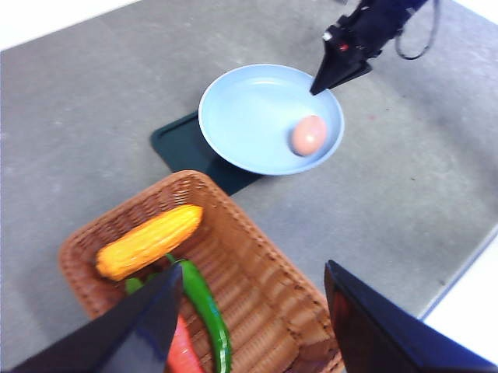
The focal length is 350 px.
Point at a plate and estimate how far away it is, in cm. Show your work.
Pixel: (251, 108)
Endpoints: (199, 120), (343, 120)
Span in pixels = 343 - 199 = 144 px
Actual span ≈ 21.9 cm
Distance = focal length × actual span / span in pixels = 350 × 21.9 / 144 = 53.2 cm
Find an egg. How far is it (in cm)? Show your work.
Pixel: (308, 136)
Endpoints: (295, 152), (322, 119)
Span in pixels = √((322 - 295)² + (152 - 119)²) = 43 px
Actual span ≈ 6.7 cm
Distance = focal length × actual span / span in pixels = 350 × 6.7 / 43 = 54.5 cm
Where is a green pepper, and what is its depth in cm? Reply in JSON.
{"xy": [196, 289], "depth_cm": 40.4}
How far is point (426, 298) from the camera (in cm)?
46.6
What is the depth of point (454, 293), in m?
0.472
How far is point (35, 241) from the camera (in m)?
0.470
